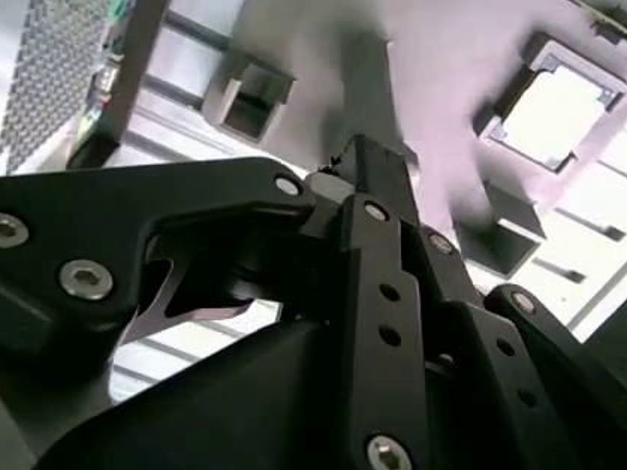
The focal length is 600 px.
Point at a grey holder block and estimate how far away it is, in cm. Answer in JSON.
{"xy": [500, 246], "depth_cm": 36.4}
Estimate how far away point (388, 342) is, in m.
0.088
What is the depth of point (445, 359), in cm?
10.2
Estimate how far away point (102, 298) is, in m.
0.074
